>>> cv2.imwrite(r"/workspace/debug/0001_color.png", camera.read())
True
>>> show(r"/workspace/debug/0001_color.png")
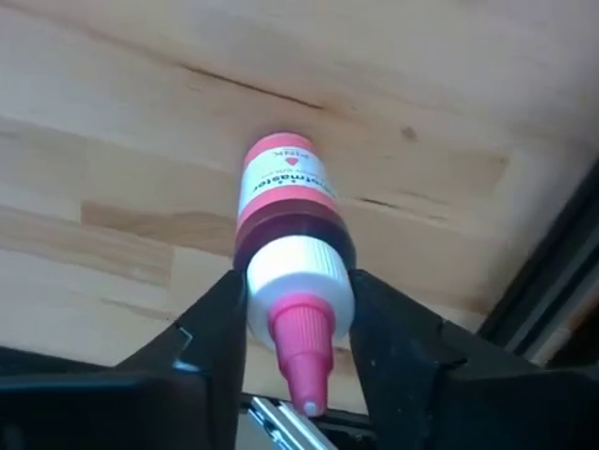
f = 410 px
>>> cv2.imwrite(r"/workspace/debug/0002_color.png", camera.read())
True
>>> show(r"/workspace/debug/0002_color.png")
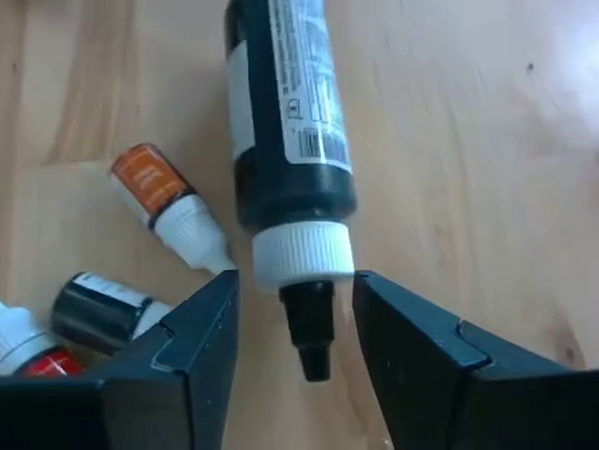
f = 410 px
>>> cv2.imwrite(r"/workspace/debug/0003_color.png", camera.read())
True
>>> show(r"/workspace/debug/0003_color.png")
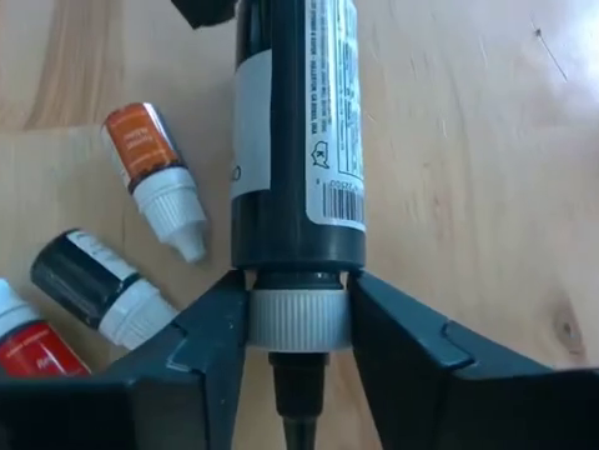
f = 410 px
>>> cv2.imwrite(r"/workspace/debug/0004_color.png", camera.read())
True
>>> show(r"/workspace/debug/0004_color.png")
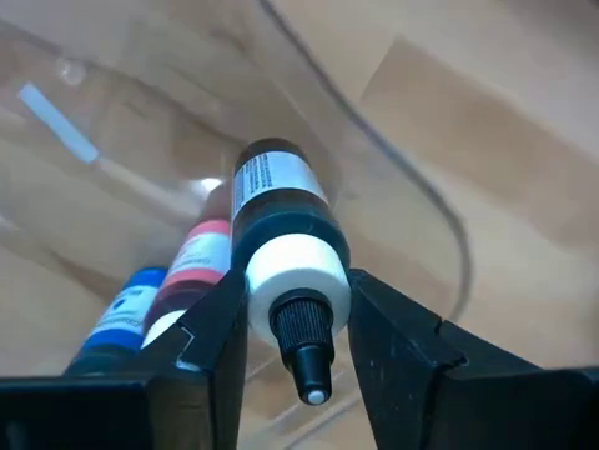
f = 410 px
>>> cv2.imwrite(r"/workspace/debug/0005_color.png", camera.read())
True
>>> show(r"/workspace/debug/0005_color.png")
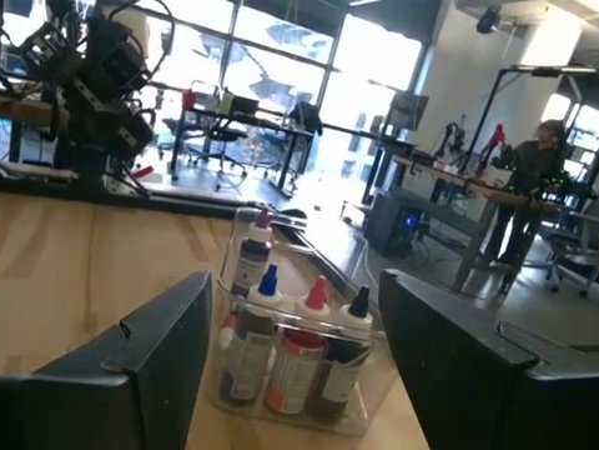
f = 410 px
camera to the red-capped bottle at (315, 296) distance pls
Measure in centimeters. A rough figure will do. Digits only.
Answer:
32
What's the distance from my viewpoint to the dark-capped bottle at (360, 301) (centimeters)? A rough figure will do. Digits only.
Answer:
33
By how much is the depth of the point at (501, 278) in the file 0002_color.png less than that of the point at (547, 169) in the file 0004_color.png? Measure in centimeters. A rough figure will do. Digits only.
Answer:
7
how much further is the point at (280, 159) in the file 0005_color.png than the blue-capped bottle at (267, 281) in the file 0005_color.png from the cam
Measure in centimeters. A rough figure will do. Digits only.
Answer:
392
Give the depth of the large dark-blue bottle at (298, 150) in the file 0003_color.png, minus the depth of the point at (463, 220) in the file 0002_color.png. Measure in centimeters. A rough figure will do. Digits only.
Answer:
-5
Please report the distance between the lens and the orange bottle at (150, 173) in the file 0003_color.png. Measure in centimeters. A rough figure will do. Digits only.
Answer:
11
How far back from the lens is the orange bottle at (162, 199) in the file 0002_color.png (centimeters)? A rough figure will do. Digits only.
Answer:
11
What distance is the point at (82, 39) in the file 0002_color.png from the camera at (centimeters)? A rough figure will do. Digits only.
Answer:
15
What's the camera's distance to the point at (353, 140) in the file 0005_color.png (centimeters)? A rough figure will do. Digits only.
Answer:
462
